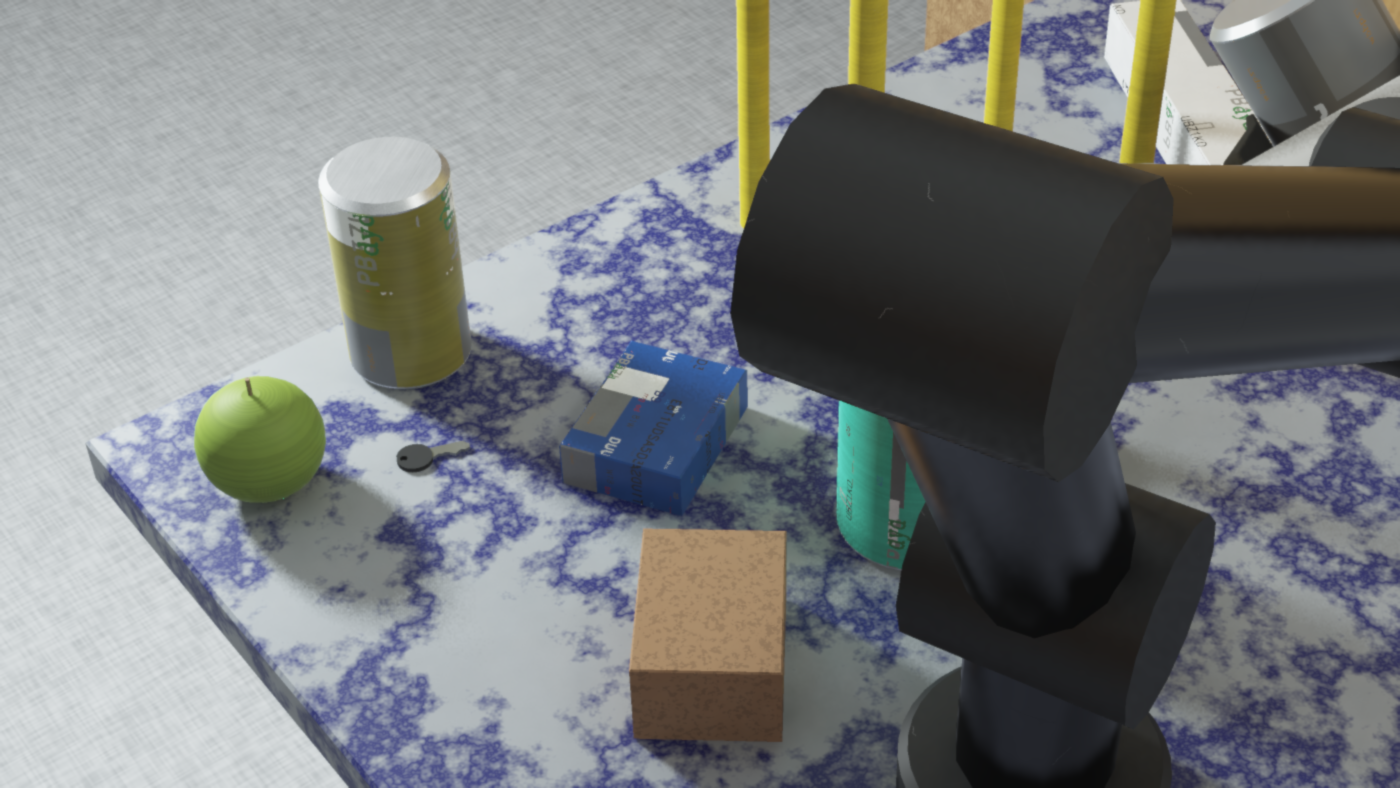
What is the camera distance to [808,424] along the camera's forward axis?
1.096 metres

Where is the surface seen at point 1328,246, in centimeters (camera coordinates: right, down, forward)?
(19.4, -4.5, 65.2)

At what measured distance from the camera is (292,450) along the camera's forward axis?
1.030 m

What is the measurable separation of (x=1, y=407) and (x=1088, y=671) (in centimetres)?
168.6

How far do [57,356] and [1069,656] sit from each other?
1.716 metres

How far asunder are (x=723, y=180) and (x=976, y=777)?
495mm

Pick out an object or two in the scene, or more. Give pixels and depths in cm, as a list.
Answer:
- key (426, 455): 108.2 cm

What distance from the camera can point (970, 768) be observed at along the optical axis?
87.0cm

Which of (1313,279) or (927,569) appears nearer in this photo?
(1313,279)

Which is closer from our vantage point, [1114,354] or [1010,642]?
[1114,354]

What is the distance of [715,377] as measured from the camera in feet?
3.560

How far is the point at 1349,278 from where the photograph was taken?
658 millimetres

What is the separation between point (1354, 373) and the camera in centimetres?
111.6

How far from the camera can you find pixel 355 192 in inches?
41.42

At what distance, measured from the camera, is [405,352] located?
1.103 metres

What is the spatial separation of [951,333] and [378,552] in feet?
1.773

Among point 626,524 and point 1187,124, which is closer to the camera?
point 626,524

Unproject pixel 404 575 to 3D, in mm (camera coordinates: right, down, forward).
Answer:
(-143, 88, 1022)
